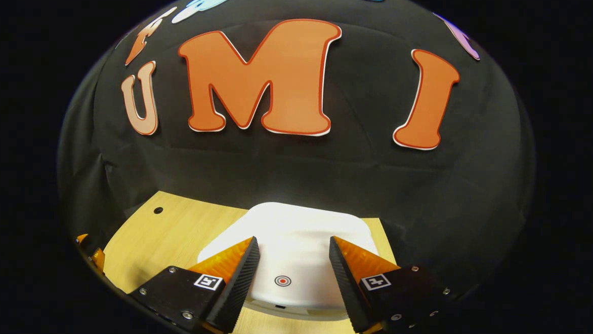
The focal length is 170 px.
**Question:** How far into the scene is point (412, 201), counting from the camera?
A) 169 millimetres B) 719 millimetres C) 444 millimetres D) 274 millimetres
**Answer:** C) 444 millimetres

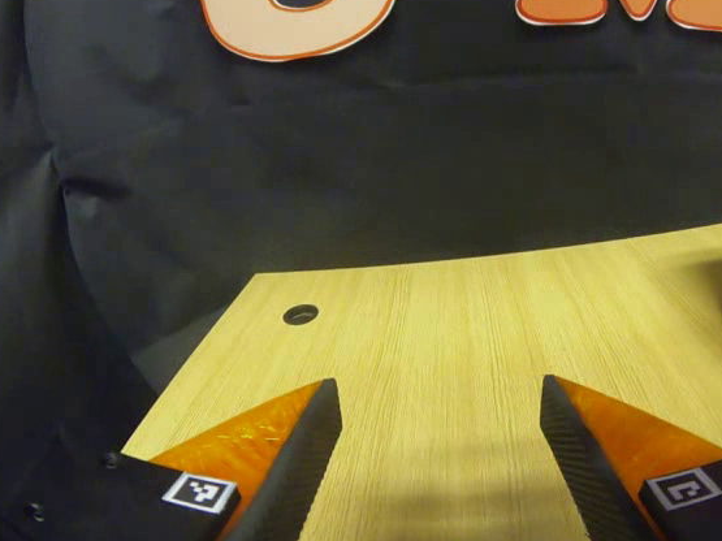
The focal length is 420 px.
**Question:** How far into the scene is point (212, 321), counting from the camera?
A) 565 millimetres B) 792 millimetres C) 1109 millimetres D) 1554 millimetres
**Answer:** B) 792 millimetres

